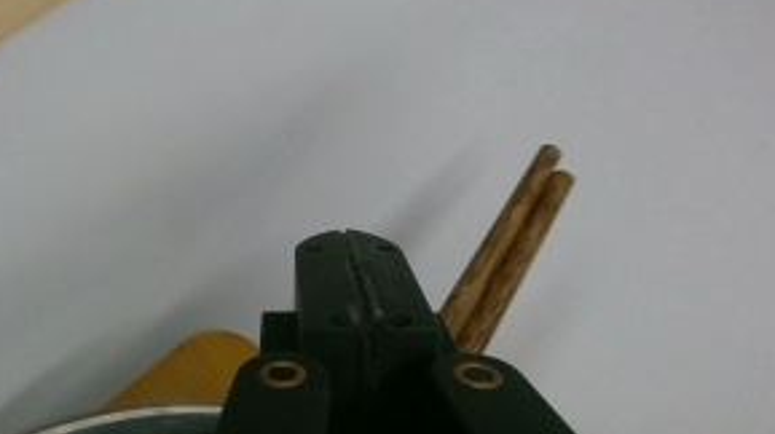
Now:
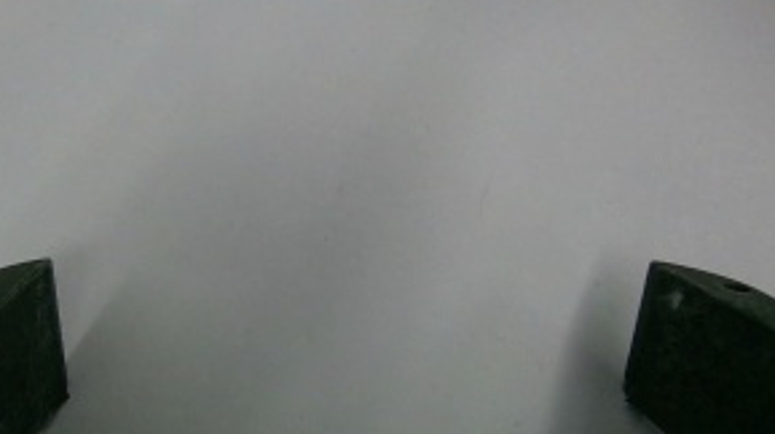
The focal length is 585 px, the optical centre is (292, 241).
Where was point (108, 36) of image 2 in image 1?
out of view
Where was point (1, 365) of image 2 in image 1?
on the gripper
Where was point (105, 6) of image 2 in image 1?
out of view
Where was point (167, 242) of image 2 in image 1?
out of view
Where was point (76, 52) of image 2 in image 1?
out of view
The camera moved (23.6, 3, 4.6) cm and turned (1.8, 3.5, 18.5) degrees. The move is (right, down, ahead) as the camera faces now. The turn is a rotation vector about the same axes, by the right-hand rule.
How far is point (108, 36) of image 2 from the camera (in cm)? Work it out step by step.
In image 1: out of view, so can't triangulate
Depth ≈ 12.5 cm
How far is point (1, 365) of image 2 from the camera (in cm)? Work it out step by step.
In image 1: it moves with the camera, so can't triangulate
Depth ≈ 7.0 cm
